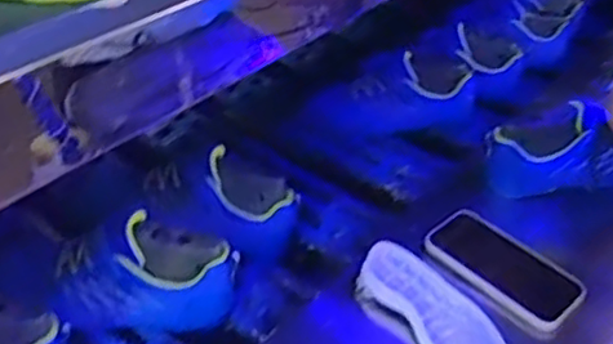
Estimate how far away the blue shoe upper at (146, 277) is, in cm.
74.8
